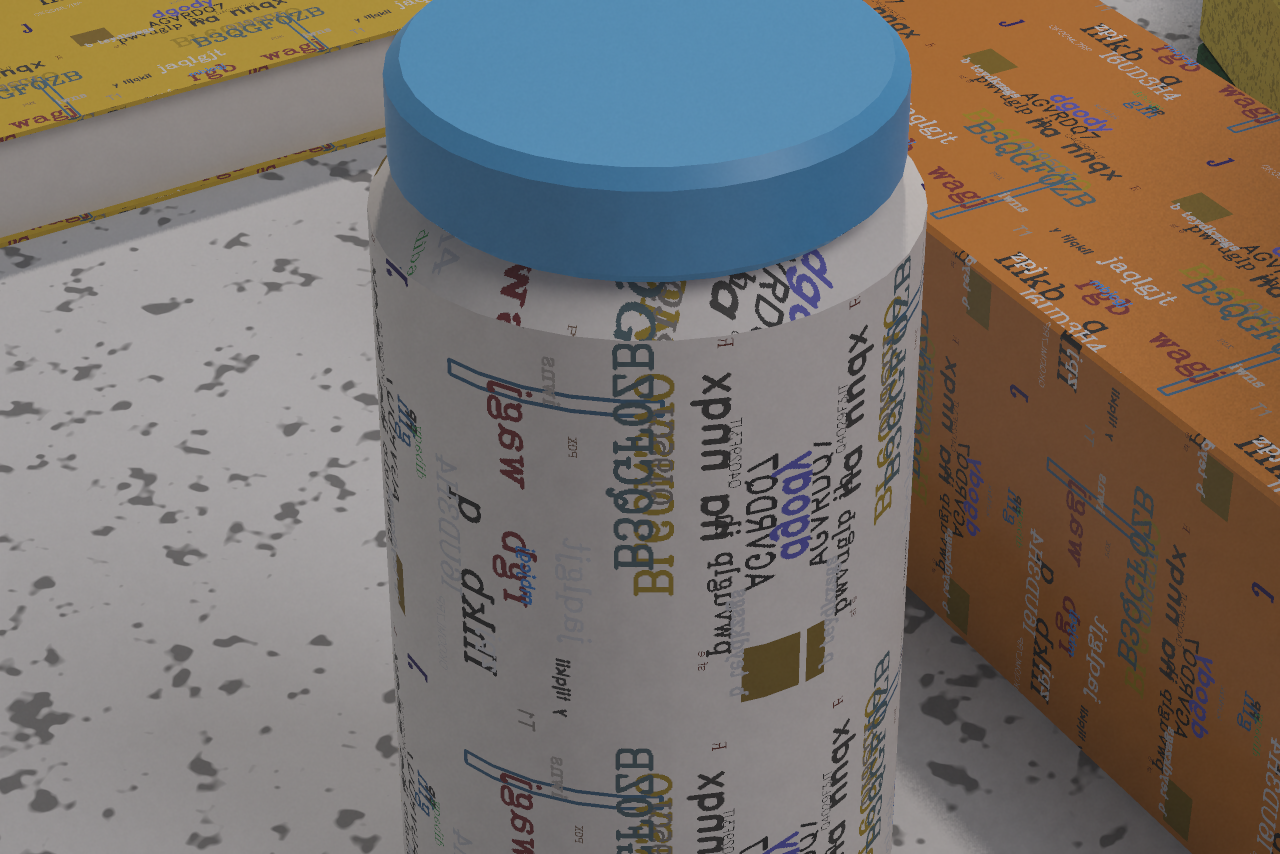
Compute the depth of the jar at (x=647, y=422) in camera coordinates.
a. 28.7 inches
b. 14.2 inches
c. 7.0 inches
=> b
What is the depth value of the surface at (x=591, y=557)?
a. 9.4 inches
b. 3.8 inches
c. 14.6 inches
d. 6.0 inches
=> c
Find the distance between the surface at (x=1248, y=83) and the camera.
a. 48.4 inches
b. 24.5 inches
=> b
